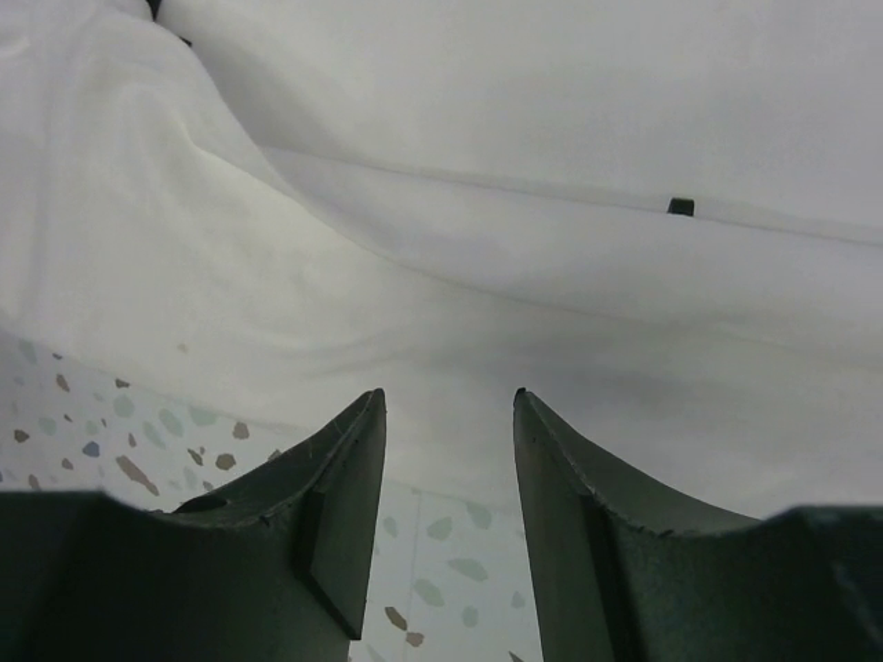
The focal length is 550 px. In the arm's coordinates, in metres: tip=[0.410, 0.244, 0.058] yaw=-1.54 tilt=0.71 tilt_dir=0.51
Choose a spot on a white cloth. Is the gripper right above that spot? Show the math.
White cloth: pixel (293, 214)
Going straight down, the gripper lands at: (497, 359)
Gap right in the image ≈ -0.080 m
Gap up in the image ≈ 0.048 m
Image right, in the arm's axes = (cos(yaw), sin(yaw)) = (cos(-1.54), sin(-1.54)) = (0.031, -1.000)
Image up, in the arm's axes = (-sin(yaw), cos(yaw)) = (1.000, 0.031)
Move = gap right · image right + gap up · image up = -0.080 · (0.031, -1.000) + 0.048 · (1.000, 0.031) = (0.046, 0.081) m
New position = tip + move = (0.410, 0.244) + (0.046, 0.081) = (0.456, 0.325) m
Distance to move = √(0.046² + 0.081²) = 0.093 m
Lined up (within 0.02 m)? 0.093 ≥ 0.02, so no
